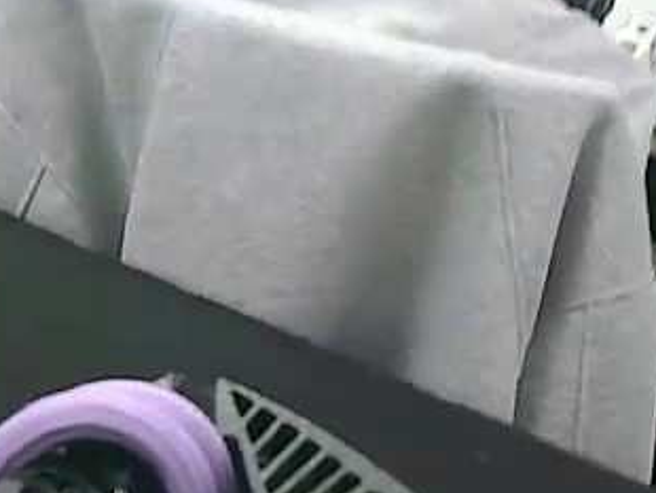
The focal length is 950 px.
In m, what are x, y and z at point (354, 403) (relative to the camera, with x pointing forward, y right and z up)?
(0.474, 0.013, -0.078)

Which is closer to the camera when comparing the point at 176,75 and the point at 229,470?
the point at 229,470

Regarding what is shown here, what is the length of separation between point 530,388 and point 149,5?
12.67 inches

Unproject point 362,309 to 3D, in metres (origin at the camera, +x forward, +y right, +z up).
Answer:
(0.569, 0.021, -0.038)

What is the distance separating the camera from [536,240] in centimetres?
53.8

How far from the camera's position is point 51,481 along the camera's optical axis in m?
0.108

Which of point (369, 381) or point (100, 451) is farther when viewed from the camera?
point (369, 381)

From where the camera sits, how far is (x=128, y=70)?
587mm

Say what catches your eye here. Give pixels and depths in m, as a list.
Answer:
- strap (155, 462): 0.112 m
- grey-draped chair (299, 163): 0.550 m

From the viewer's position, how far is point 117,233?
0.626 m

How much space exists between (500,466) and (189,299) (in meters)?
0.199

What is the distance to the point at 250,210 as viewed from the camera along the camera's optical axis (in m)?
0.565

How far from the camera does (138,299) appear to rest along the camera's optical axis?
1.732 ft

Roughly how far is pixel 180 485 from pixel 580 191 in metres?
0.462

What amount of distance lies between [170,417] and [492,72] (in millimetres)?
430

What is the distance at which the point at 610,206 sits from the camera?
21.43 inches

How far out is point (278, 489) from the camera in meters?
0.112
